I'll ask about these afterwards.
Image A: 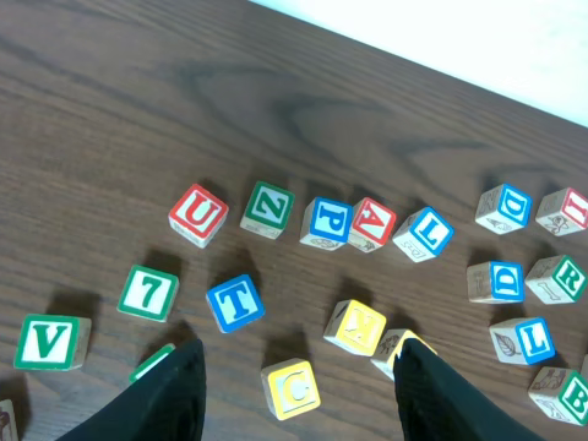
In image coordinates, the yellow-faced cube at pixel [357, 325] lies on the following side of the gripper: right.
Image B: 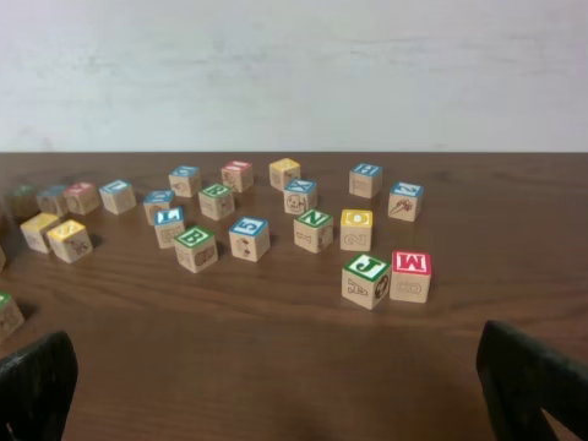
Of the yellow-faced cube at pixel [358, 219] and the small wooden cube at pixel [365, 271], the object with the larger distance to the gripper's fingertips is the yellow-faced cube.
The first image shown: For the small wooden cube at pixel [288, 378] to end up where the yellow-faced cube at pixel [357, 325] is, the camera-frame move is 1.9 inches right, 1.1 inches up and 0.8 inches forward.
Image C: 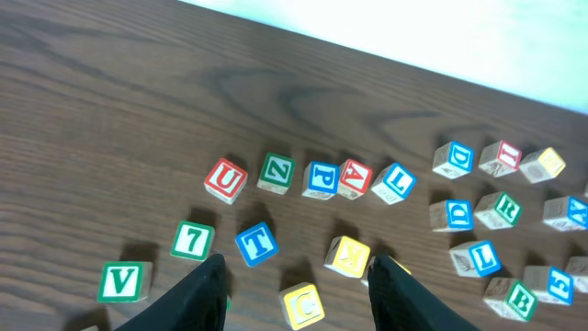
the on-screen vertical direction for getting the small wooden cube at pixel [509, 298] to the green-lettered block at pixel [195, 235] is up
